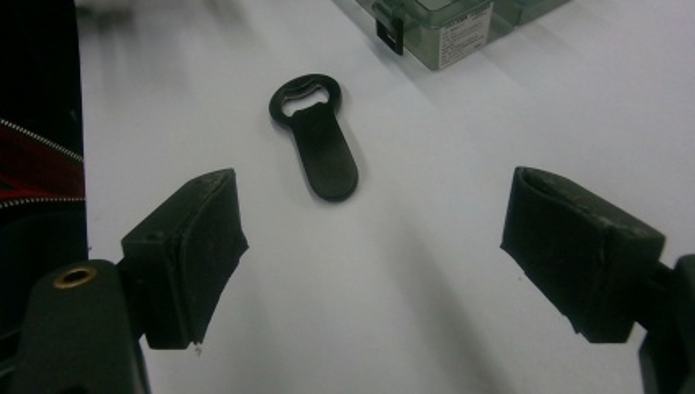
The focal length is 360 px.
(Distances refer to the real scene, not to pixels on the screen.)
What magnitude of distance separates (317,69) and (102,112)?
0.552ft

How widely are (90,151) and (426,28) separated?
236 millimetres

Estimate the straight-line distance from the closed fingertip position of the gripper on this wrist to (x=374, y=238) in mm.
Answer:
60

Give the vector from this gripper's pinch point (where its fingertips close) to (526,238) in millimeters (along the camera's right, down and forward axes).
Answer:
(37, 4, -22)

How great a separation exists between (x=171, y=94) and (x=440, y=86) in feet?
0.627

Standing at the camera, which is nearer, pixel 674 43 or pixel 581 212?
pixel 581 212

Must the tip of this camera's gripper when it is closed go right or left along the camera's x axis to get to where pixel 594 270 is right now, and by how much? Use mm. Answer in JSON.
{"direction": "right", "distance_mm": 41}

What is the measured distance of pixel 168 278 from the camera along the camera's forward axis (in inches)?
2.59

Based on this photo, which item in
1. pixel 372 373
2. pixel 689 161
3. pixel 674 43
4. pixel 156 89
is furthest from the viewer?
pixel 156 89

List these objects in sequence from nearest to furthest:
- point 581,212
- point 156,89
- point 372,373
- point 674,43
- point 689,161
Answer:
point 581,212 < point 372,373 < point 689,161 < point 674,43 < point 156,89

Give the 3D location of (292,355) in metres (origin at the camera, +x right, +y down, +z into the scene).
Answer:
(-0.023, 0.067, 0.150)

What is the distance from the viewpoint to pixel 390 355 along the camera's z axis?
0.470 feet

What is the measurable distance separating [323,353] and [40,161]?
0.276 m

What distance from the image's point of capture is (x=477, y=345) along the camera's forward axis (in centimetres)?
13.9

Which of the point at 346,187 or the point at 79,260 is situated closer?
the point at 346,187

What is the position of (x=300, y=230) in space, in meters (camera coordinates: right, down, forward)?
(-0.023, 0.017, 0.180)

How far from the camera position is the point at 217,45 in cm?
28.1

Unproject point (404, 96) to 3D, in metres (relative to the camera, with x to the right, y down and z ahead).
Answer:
(0.034, -0.060, 0.214)

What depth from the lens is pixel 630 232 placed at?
2.62 inches

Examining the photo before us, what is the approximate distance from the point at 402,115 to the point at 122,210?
176mm

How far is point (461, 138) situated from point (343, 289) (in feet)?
0.330

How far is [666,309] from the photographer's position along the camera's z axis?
0.063m

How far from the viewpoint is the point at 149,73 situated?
281mm

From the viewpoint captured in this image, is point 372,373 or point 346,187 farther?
point 346,187

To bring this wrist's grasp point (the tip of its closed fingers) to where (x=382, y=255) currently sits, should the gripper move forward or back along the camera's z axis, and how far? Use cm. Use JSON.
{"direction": "forward", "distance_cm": 5.3}

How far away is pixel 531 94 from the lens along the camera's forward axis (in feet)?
0.647

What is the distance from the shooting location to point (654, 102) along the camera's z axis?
0.180m
